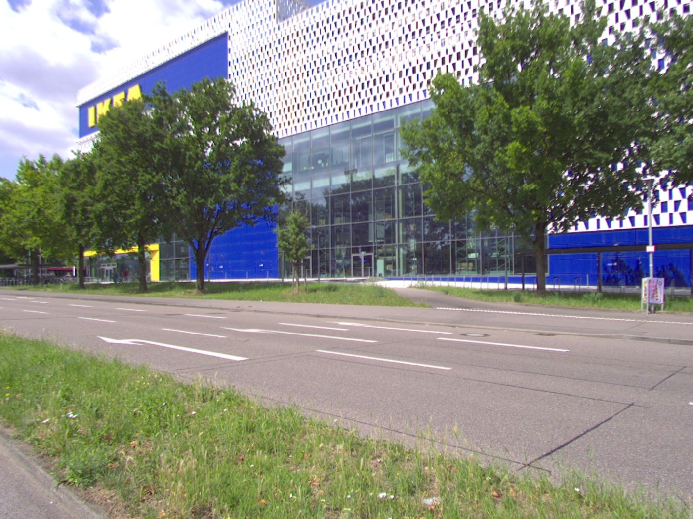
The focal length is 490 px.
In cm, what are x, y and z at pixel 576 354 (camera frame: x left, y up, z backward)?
(-436, -176, -923)

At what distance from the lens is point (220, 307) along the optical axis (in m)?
25.1

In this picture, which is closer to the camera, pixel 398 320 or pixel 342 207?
pixel 398 320

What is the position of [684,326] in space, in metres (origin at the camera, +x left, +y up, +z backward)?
(-9.41, -1.82, -13.46)

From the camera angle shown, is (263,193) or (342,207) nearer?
(263,193)

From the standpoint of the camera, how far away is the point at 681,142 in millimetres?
19275

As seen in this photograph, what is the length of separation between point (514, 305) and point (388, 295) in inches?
290

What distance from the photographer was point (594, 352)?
965 centimetres

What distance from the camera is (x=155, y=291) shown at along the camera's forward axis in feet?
138

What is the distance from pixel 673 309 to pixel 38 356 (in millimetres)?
18532

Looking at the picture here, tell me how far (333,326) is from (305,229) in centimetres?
1520

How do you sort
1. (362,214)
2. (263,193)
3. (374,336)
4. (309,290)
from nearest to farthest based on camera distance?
(374,336)
(309,290)
(263,193)
(362,214)

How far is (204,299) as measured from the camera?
1207 inches

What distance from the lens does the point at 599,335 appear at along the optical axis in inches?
490

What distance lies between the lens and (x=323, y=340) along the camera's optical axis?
11181 mm

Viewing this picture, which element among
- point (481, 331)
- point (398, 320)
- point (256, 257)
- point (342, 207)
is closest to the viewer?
point (481, 331)

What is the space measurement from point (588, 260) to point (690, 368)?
1145 inches

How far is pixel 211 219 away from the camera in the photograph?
33.7 metres

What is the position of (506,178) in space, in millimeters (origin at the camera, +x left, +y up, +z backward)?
(-7177, 3529, -22004)

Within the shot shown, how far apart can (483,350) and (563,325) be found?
228 inches

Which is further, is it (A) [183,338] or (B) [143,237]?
(B) [143,237]

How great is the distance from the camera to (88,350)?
939 cm

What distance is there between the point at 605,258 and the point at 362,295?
719 inches
